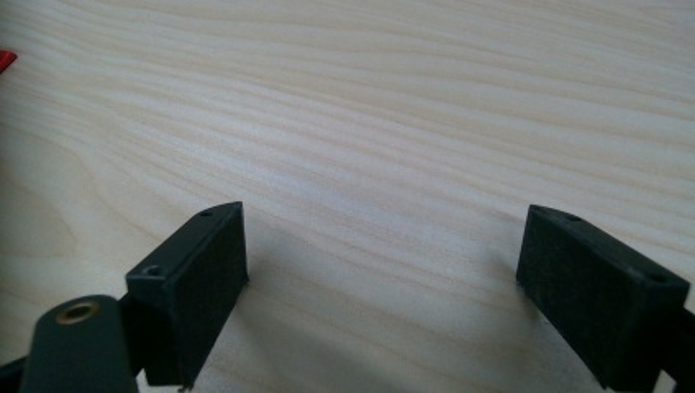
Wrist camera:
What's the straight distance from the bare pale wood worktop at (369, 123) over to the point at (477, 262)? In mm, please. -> ~61 mm.
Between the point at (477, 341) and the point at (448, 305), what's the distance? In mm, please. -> ~11 mm.
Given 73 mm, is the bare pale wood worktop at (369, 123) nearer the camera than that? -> No.
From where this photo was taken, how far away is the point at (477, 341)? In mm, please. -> ~93 mm.
